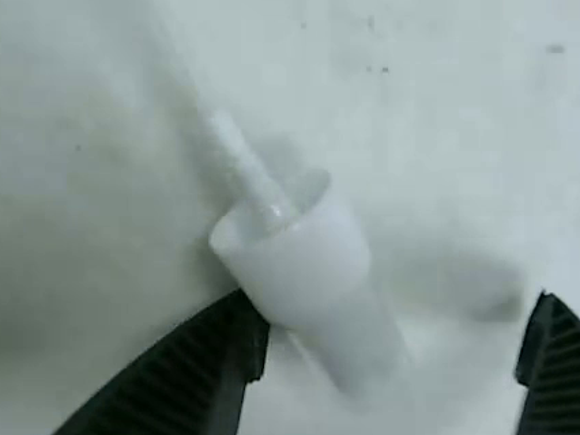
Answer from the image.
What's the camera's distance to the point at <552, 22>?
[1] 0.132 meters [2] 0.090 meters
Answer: [1]
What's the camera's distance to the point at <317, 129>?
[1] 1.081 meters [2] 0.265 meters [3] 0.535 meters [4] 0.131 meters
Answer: [4]
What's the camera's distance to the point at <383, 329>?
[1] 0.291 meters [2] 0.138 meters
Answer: [2]
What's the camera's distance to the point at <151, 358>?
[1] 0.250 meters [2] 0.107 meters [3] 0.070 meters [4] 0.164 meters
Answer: [2]
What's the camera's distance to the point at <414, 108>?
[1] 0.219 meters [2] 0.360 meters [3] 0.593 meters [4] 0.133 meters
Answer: [4]
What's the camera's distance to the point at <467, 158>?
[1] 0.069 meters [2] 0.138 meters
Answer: [2]
